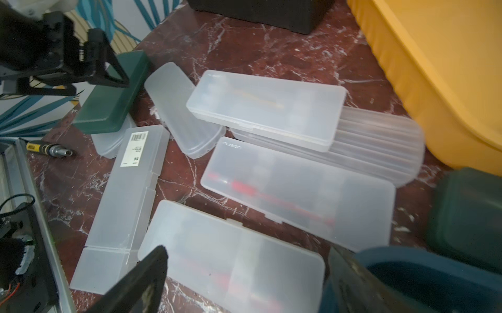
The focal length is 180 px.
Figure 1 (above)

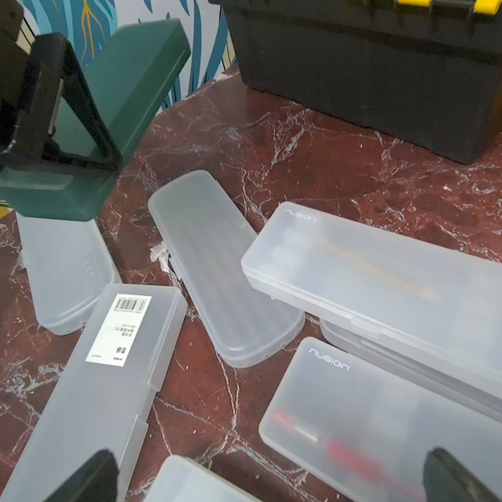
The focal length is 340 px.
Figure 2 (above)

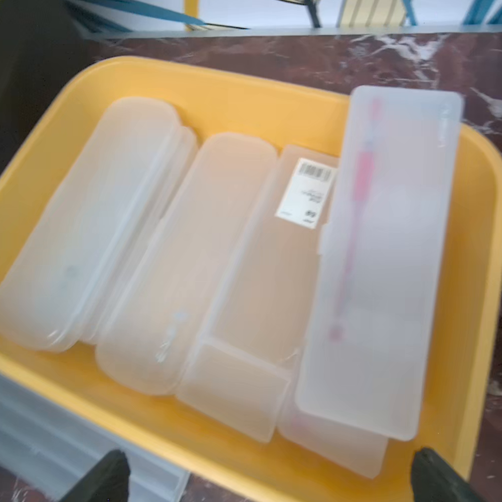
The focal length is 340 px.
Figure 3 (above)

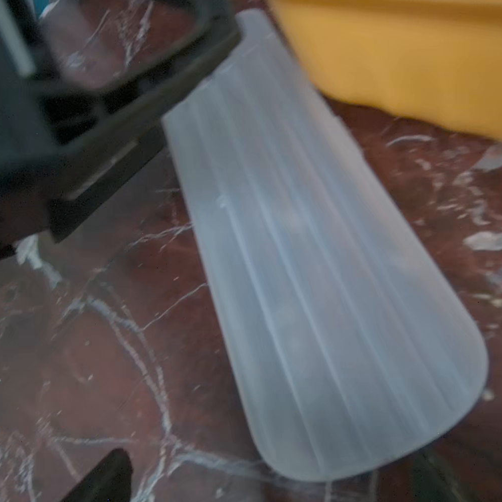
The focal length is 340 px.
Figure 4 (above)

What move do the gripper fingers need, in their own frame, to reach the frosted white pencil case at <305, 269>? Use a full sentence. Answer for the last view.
The hand-frame displacement from the fingertips to the frosted white pencil case at <305, 269> is 1.4 centimetres right, 2.7 centimetres up and 6.2 centimetres forward.
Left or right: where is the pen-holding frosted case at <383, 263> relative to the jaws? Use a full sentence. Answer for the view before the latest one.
With the gripper as reference, the pen-holding frosted case at <383, 263> sits to the right.
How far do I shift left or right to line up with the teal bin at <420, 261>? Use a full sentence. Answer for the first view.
Seen from the wrist camera, the teal bin at <420, 261> is offset from the fingertips by 10.4 centimetres right.
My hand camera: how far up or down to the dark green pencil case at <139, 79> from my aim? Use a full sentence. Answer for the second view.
In the wrist camera image, the vertical offset of the dark green pencil case at <139, 79> from the gripper's pointing line is 9.5 centimetres up.
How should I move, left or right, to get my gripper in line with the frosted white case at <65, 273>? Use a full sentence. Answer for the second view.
Relative to my fingers, the frosted white case at <65, 273> is on my left.
